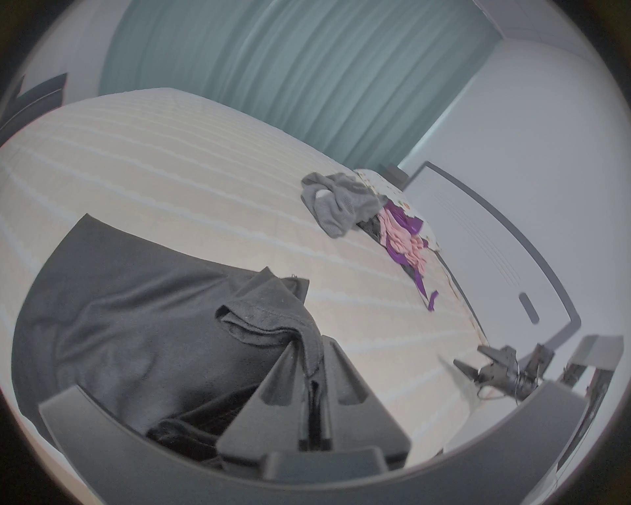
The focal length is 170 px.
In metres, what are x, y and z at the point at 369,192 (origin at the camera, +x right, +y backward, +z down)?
(0.131, -0.382, -0.144)

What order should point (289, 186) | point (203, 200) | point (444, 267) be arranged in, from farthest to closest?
point (444, 267) > point (289, 186) > point (203, 200)

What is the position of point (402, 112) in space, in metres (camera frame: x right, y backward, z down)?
(0.774, -1.128, -1.228)

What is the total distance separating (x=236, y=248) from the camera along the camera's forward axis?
0.695ft

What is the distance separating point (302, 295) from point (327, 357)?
143mm

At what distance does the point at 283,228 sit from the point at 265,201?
2.91 inches

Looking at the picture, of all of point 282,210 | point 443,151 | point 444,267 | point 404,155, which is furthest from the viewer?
point 404,155

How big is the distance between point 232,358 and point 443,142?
70.04 inches

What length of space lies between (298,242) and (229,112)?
3.071 ft

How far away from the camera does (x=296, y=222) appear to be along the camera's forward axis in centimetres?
32.6

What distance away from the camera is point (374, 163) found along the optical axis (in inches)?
60.43

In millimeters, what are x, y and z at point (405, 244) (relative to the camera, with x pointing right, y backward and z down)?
(282, -490, -27)

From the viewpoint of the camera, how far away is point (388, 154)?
1.457m

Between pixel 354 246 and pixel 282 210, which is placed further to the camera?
pixel 354 246

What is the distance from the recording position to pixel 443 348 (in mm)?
328

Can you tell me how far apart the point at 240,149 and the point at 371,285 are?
498 mm

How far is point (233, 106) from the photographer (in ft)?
3.295

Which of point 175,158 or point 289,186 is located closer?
point 175,158

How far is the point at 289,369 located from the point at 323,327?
0.158 m

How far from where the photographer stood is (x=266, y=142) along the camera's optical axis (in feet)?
1.930

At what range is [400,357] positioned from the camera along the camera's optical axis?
0.792ft

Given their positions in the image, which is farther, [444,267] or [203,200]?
[444,267]

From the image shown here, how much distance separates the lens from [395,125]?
1227 millimetres
